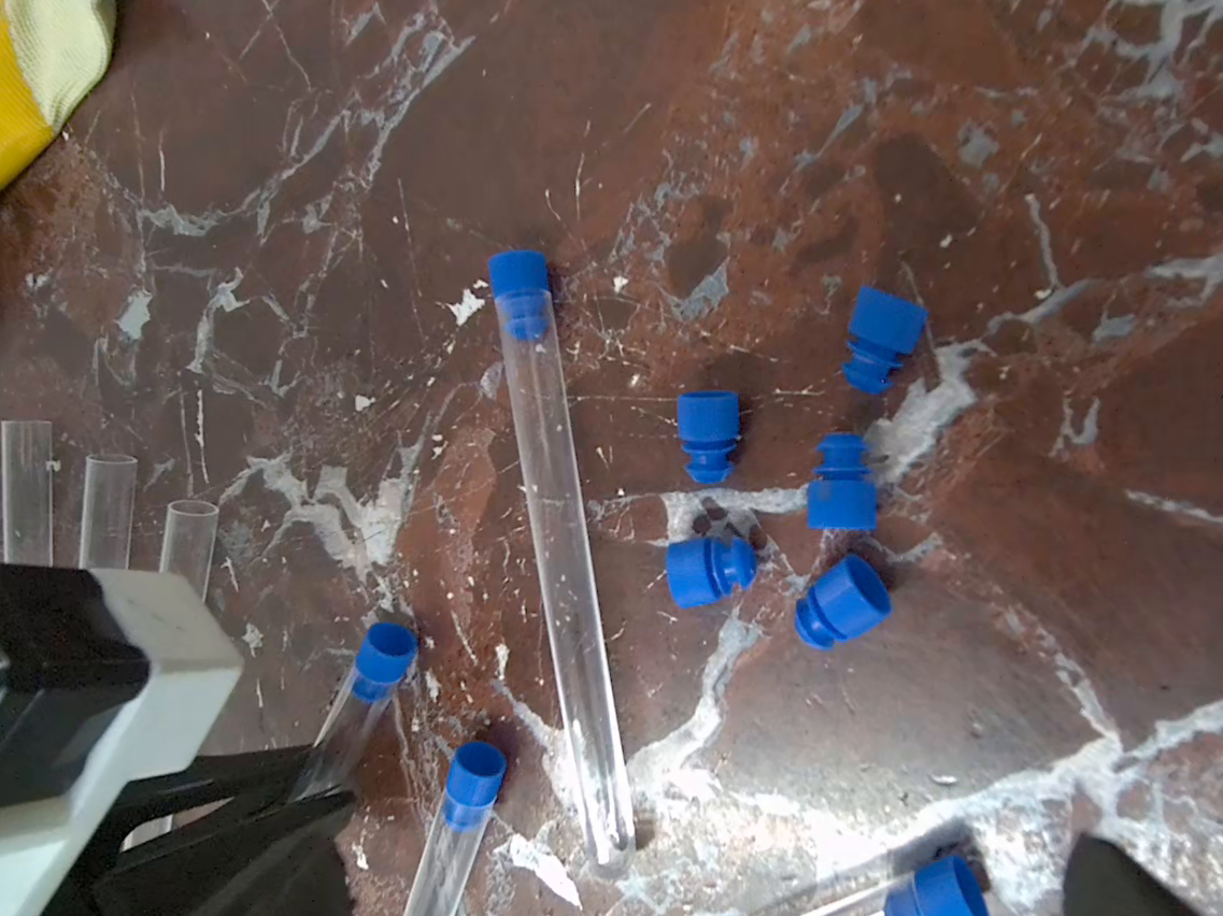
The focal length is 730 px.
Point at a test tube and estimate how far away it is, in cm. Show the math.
Pixel: (518, 276)
Opposite edges: (515, 250), (613, 869)
Span in the image = √((613 - 515)² + (869 - 250)²) = 627 px
Physical span ≈ 16.4 cm
Depth = focal length · physical span / span in the image = 730 · 16.4 / 627 = 19.1 cm
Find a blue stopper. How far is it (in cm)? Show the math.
Pixel: (848, 603)
Opposite edges: (803, 639), (879, 576)
Span in the image = √((879 - 803)² + (639 - 576)²) = 99 px
Physical span ≈ 2.3 cm
Depth = focal length · physical span / span in the image = 730 · 2.3 / 99 = 17.0 cm
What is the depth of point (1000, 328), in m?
0.16
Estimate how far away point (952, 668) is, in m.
0.17
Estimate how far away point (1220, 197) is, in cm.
14.6
